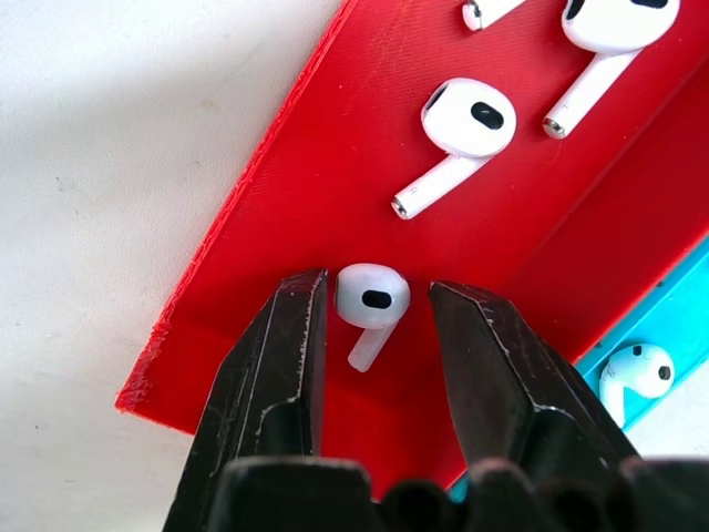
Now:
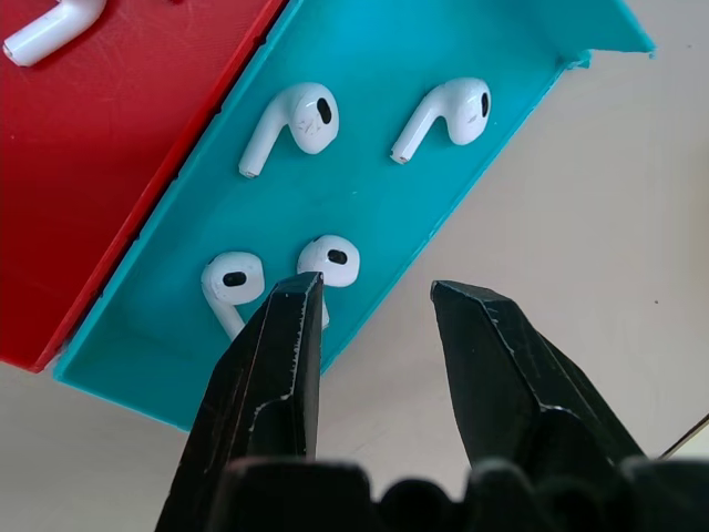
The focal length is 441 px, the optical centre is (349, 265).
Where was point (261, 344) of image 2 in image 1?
on the gripper
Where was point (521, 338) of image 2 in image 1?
on the gripper
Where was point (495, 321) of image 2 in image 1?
on the gripper
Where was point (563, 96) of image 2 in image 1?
out of view
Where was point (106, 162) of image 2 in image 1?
hidden
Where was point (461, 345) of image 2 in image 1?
on the gripper
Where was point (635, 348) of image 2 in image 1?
out of view
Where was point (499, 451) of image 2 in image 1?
on the gripper
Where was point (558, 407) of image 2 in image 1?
on the gripper
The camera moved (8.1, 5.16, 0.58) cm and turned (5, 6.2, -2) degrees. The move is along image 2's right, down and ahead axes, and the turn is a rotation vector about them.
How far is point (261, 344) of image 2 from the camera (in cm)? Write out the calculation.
In image 1: it moves with the camera, so can't triangulate
Estimated depth ≈ 7.0 cm
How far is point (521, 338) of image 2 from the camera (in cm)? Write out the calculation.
In image 1: it moves with the camera, so can't triangulate
Estimated depth ≈ 7.1 cm
